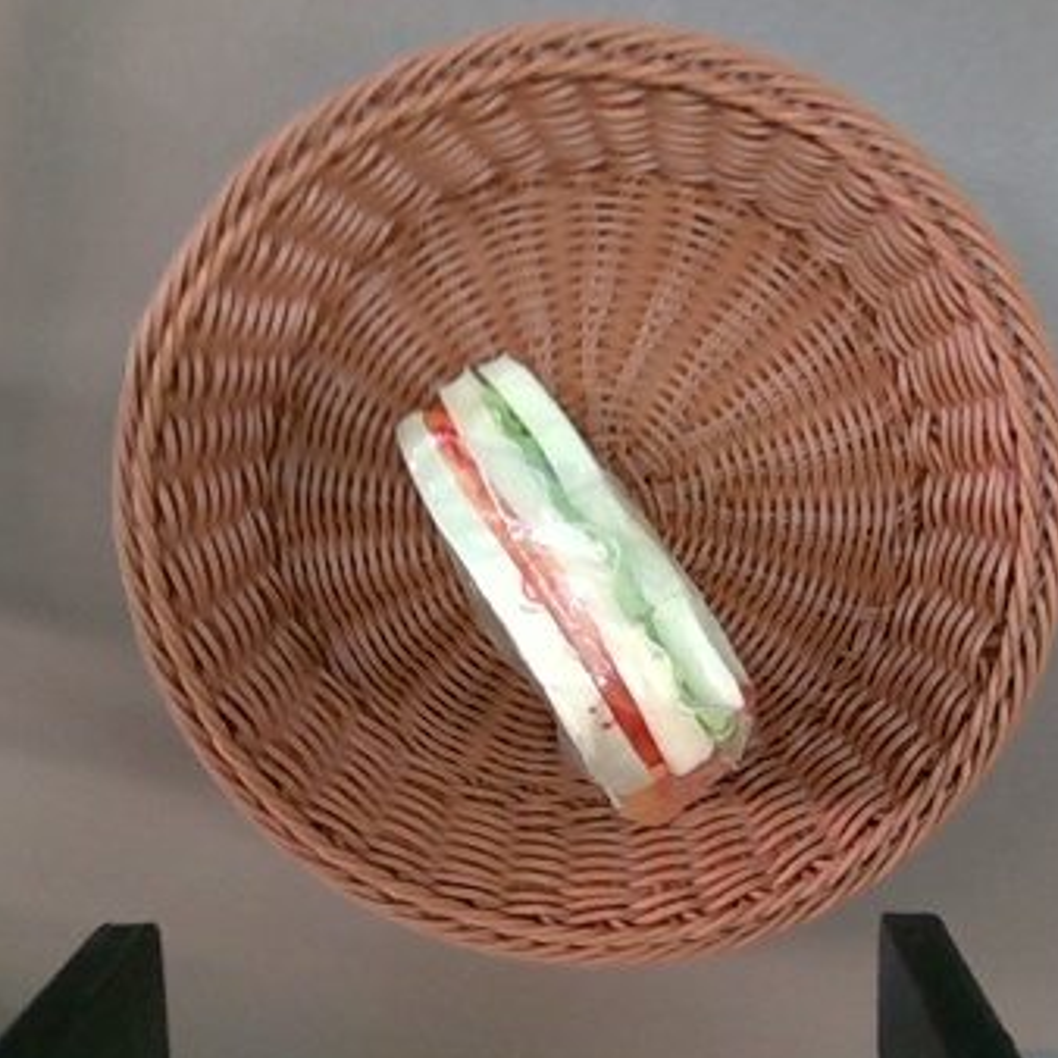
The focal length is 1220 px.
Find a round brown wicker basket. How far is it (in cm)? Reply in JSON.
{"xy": [759, 298], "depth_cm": 39.9}
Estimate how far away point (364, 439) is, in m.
0.41
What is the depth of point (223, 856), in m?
0.45
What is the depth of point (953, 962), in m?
0.13
